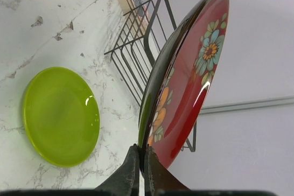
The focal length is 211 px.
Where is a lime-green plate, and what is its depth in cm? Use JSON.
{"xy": [60, 115], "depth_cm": 31.9}
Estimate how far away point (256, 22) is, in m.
0.634
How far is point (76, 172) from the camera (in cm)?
34.6
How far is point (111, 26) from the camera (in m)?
0.495
